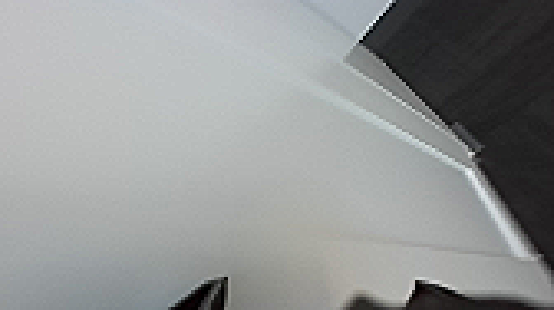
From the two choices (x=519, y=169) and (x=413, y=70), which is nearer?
(x=519, y=169)

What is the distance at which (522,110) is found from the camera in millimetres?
730

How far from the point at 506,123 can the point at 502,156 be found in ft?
0.295

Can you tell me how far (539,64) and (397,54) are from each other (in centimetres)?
41.7

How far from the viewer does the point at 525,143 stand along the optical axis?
2.318 ft

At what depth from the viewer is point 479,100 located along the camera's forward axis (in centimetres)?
81.2

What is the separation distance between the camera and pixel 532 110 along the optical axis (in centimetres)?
71.5

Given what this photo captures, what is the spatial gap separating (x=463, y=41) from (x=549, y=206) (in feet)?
1.756

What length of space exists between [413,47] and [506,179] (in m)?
0.543

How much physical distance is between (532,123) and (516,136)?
0.044 metres

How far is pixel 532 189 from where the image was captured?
672mm

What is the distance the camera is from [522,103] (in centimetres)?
73.5

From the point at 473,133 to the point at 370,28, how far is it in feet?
1.834

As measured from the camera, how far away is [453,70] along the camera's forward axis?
2.921 ft

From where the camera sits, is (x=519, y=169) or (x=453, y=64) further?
(x=453, y=64)

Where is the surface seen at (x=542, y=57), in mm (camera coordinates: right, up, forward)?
(700, 256, 731)

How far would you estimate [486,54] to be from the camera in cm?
83.2

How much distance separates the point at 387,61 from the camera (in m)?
1.091

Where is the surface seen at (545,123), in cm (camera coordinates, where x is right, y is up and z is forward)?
(66.8, 8.2, 68.9)

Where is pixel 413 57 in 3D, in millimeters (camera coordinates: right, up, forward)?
(507, 350, 1005)
